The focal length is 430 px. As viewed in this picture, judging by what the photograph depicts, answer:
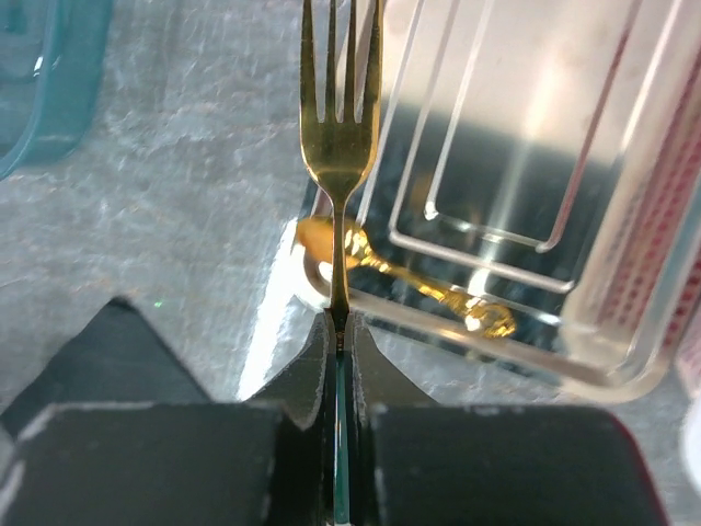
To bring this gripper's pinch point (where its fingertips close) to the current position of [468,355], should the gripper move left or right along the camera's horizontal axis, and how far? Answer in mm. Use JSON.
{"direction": "right", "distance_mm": 85}

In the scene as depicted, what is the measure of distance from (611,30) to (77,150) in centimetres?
40.9

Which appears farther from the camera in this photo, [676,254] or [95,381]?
[95,381]

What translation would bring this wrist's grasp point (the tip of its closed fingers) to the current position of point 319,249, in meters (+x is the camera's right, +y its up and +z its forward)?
(-0.018, 0.031, 0.148)

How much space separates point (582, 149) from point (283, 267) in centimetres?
22.1

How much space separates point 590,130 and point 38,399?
1.655ft

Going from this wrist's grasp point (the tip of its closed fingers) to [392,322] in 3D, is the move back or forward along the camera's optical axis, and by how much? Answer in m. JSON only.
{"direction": "forward", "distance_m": 0.156}

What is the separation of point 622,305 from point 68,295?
1.438 feet

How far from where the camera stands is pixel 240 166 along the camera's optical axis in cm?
32.8

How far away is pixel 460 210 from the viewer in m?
0.294

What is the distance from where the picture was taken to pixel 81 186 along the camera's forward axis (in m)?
0.362

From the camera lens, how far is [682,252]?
0.264 m

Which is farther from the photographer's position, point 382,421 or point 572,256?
point 572,256

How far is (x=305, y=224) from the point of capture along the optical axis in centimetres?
29.3

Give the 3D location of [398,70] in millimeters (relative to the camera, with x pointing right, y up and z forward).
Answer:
(34, 133, 294)

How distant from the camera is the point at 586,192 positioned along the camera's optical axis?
0.904 feet

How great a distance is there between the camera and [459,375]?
0.306 m

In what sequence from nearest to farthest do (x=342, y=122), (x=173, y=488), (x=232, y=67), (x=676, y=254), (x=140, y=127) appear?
(x=173, y=488) < (x=342, y=122) < (x=676, y=254) < (x=232, y=67) < (x=140, y=127)

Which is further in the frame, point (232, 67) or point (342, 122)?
point (232, 67)

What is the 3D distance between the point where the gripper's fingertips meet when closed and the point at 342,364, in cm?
4.8

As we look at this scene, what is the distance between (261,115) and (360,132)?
215 millimetres

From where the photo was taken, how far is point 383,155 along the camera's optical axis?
0.302 metres

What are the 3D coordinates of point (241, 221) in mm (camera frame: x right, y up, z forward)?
(-83, 33, 332)

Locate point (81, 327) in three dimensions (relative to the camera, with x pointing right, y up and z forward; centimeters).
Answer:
(-23.6, -5.6, 37.6)

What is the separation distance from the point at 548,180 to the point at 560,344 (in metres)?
0.110

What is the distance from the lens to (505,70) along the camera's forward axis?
0.279 m

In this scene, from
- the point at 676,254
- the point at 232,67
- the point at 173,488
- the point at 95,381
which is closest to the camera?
the point at 173,488
